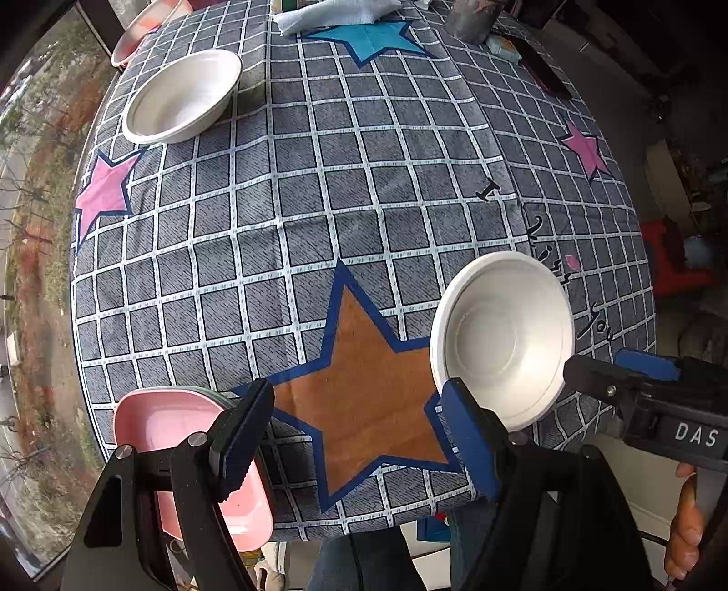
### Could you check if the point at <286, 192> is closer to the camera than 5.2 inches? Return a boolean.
false

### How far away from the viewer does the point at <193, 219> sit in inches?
9.2

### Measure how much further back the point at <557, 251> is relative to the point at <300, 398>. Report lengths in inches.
1.5

